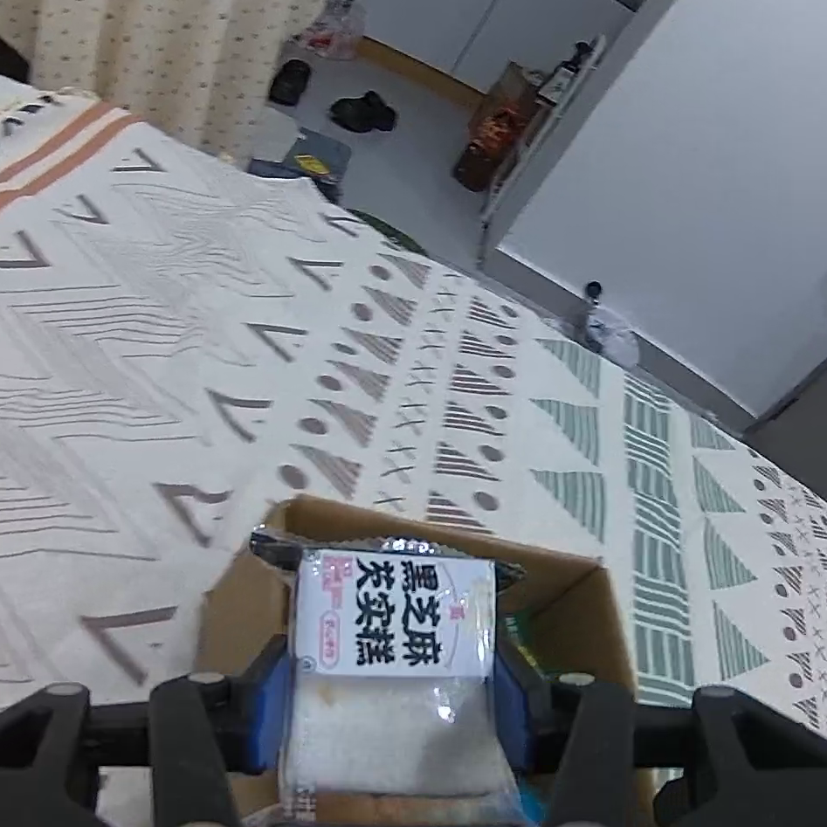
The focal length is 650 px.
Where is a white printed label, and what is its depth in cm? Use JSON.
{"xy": [368, 612], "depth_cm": 13.7}
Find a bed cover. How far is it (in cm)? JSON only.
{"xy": [5, 419], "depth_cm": 30.3}
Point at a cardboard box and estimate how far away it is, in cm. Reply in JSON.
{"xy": [568, 592], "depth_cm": 29.4}
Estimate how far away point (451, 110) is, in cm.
210.3
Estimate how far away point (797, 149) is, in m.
1.09
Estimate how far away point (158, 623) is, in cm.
27.9
